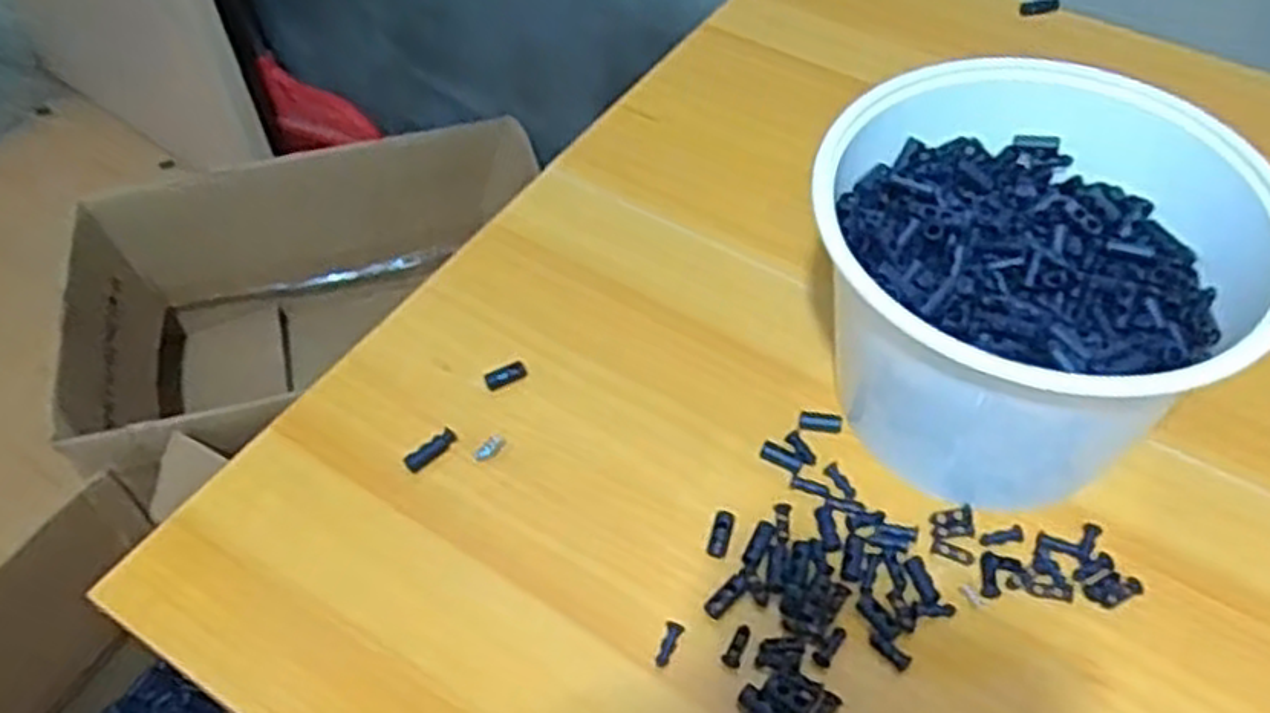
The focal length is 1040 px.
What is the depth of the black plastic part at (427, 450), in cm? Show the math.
Edges: (406, 469), (456, 433)
Physical size ≈ 2.6 cm
Size in pixels = sqrt((456 - 406)^2 + (469 - 433)^2) = 62 px
Distance = focal length * physical size / size in pixels = 1040 * 2.6 / 62 = 43.6 cm
